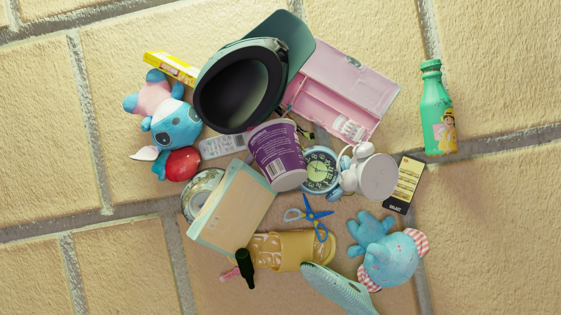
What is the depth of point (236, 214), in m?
0.869
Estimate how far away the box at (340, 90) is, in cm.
91.9
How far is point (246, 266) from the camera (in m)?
0.903
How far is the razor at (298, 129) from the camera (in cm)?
93.8
